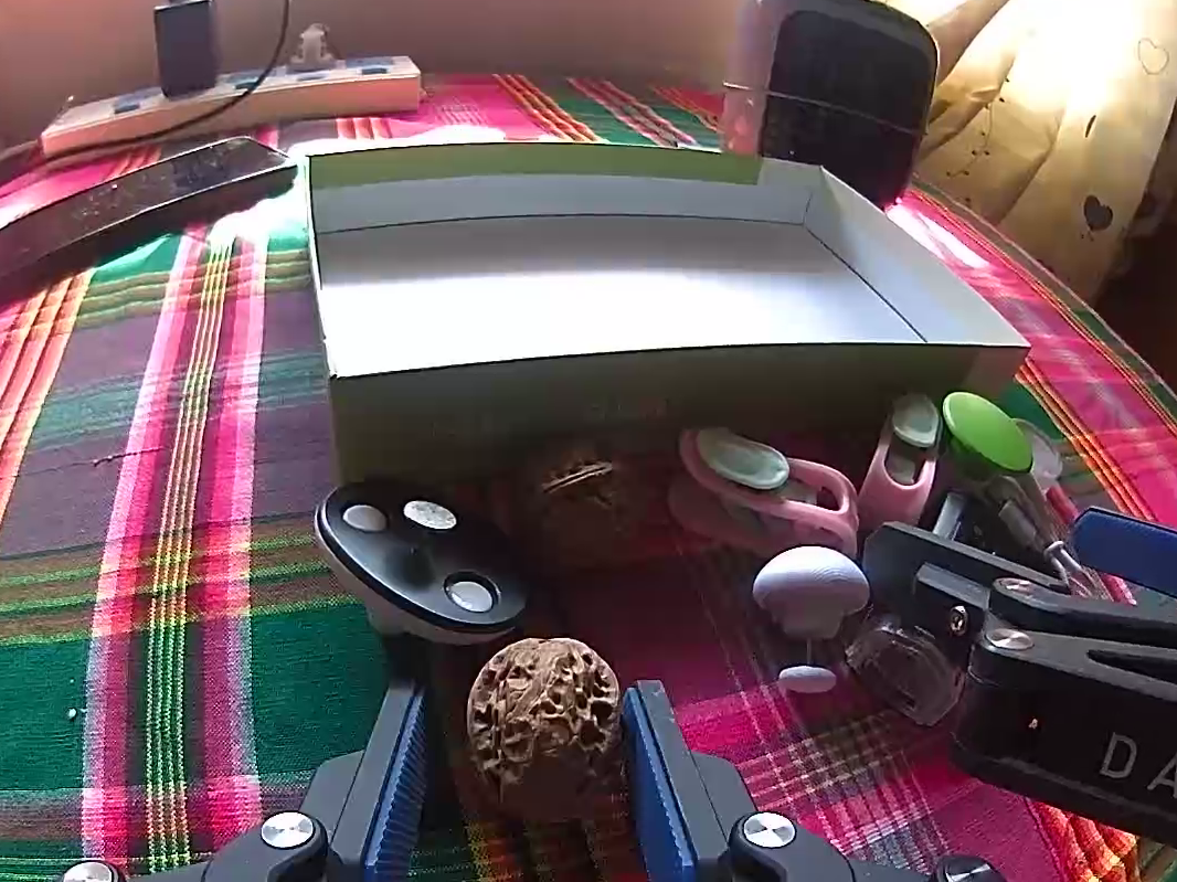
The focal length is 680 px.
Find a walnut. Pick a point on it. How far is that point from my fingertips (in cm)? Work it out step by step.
Where the fingertips would meet: at (521, 705), depth ≈ 13.1 cm
Walnut: at (543, 729), depth ≈ 9.9 cm
Ahead = object depth − fingertip depth = 9.9 − 13.1 = -3.2 cm
Right of the fingertips ≈ 0.3 cm
Down from the fingertips ≈ -0.5 cm
Straight-line distance = √(ahead² + right² + down²) = √((-3.2)² + 0.3² + (-0.5)²) = 3.3 cm
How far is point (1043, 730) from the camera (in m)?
0.066
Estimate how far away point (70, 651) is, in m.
0.124
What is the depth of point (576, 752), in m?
0.100
